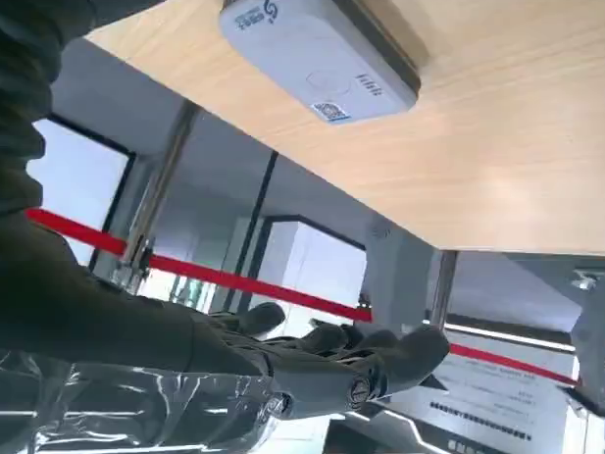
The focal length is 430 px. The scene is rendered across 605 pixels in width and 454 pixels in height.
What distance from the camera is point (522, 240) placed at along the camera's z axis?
55.2cm

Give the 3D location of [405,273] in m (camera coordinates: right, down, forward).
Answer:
(0.364, 0.162, 1.470)

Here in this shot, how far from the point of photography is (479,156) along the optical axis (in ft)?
1.209

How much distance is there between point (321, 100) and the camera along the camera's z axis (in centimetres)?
30.6

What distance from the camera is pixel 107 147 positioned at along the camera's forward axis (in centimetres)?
331.9

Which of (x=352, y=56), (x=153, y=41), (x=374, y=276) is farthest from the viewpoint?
(x=374, y=276)

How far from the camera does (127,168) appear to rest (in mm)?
3392

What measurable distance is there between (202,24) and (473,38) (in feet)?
0.609

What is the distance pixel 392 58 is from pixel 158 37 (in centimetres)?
19.0

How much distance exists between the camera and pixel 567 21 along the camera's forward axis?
8.32 inches

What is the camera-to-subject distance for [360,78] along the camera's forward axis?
0.883 ft

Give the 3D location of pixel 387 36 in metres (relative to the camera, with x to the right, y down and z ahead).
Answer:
(0.053, -0.117, 0.259)

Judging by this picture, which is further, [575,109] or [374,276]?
[374,276]

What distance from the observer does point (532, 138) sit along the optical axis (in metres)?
0.318

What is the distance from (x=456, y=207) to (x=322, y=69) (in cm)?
30.4

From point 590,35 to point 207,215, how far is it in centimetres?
356.6

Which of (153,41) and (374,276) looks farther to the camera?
(374,276)

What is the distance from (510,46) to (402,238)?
127.7cm

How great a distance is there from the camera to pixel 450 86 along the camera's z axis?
29.1 cm

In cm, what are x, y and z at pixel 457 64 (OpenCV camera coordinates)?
(10.0, -10.5, 26.7)

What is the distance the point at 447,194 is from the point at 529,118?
0.182m

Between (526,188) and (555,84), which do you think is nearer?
(555,84)

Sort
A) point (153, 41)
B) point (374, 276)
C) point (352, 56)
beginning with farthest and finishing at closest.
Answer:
point (374, 276)
point (153, 41)
point (352, 56)
